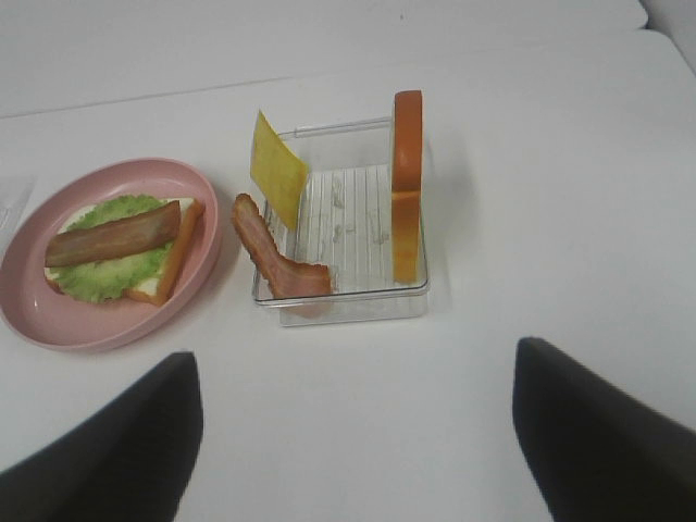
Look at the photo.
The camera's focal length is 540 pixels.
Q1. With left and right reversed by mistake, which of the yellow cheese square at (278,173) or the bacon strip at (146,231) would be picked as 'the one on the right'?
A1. the bacon strip

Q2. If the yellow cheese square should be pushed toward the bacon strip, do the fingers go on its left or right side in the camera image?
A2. right

